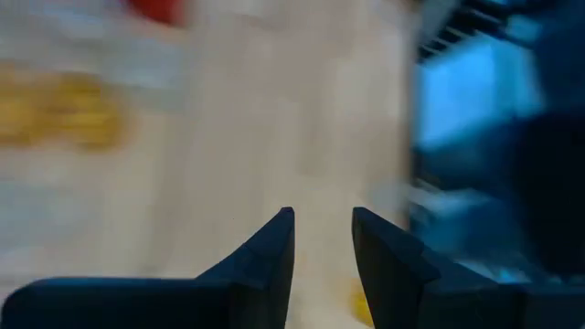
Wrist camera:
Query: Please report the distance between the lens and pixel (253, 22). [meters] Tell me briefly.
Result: 0.474 metres or so.
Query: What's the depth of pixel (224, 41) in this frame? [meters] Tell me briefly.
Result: Its depth is about 0.451 metres.
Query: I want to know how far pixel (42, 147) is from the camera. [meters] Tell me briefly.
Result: 0.307 metres or so.
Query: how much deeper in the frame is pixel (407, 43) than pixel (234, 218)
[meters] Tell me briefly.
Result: Around 0.180 metres deeper.
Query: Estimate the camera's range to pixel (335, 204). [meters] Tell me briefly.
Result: That's 0.496 metres.
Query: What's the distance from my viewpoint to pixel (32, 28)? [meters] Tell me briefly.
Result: Around 0.317 metres.
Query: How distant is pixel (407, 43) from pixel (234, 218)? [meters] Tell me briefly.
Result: roughly 0.494 metres
